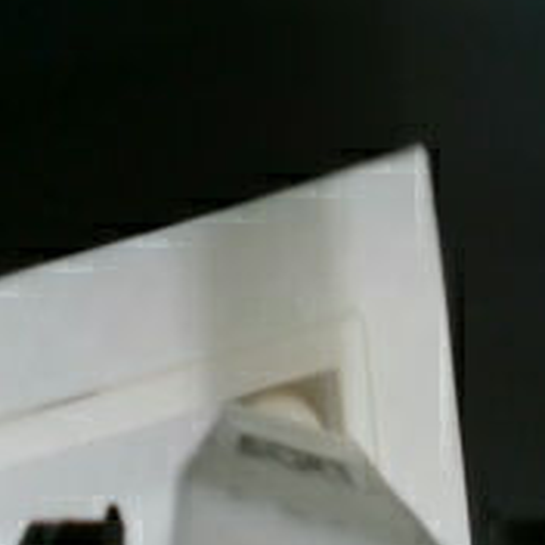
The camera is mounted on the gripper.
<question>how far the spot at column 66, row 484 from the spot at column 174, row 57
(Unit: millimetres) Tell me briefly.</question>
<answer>Straight-line distance, the spot at column 66, row 484 to the spot at column 174, row 57: 81 mm.</answer>
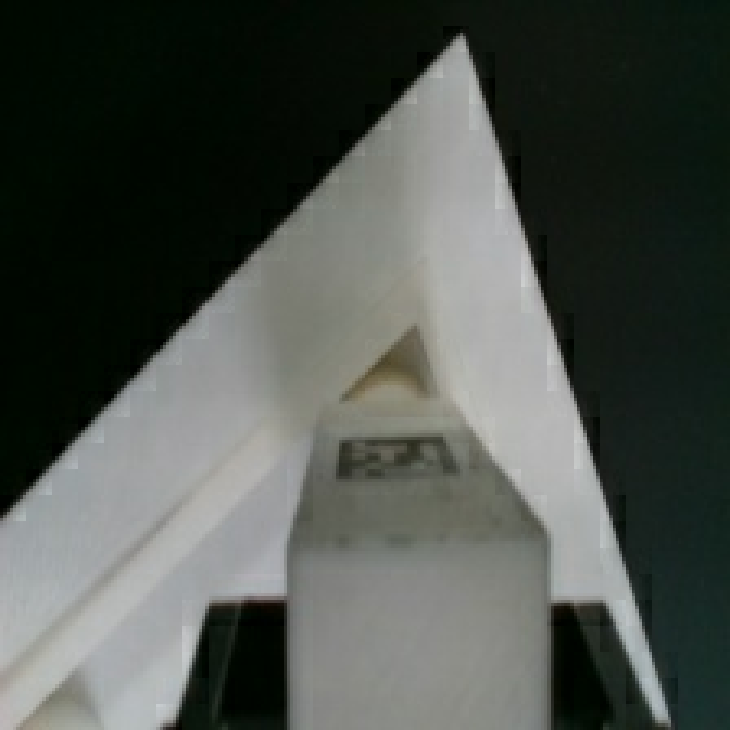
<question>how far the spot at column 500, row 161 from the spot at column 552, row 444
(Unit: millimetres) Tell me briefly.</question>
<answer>Straight-line distance, the spot at column 500, row 161 to the spot at column 552, row 444: 38 mm.</answer>
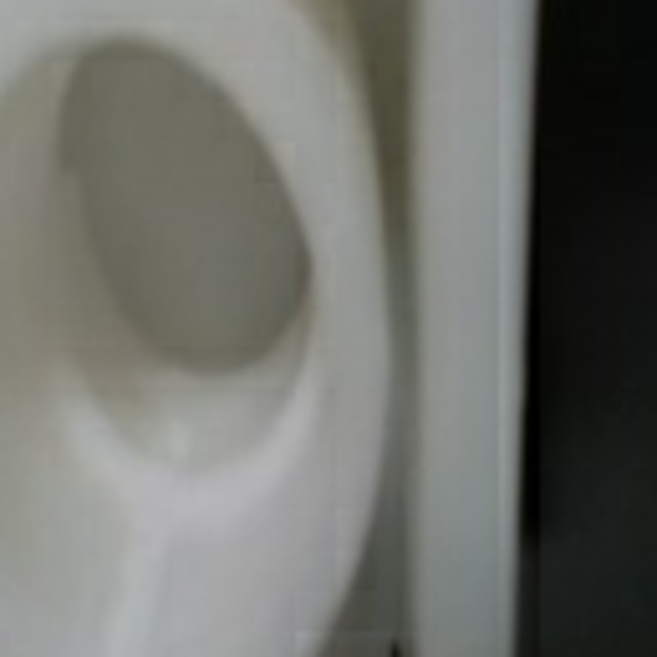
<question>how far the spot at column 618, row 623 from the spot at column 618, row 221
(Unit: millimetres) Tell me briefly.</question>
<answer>Straight-line distance, the spot at column 618, row 623 to the spot at column 618, row 221: 30 mm.</answer>
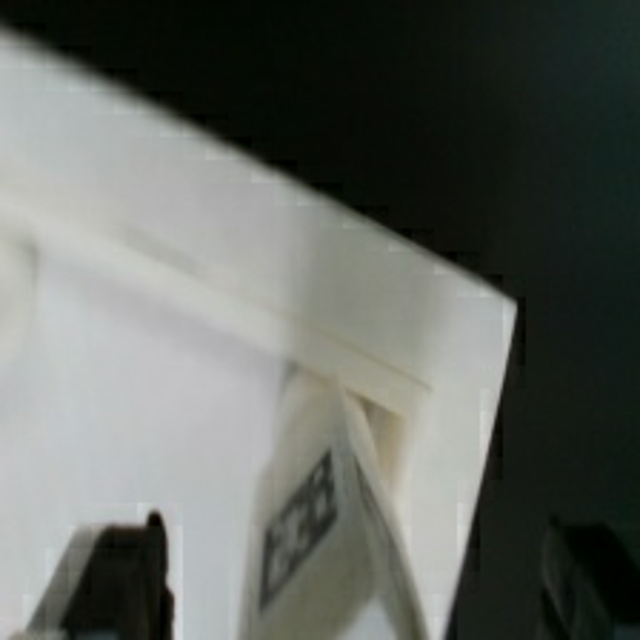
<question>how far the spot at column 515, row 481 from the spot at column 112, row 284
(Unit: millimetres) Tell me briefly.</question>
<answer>Straight-line distance, the spot at column 515, row 481 to the spot at column 112, row 284: 147 mm.</answer>
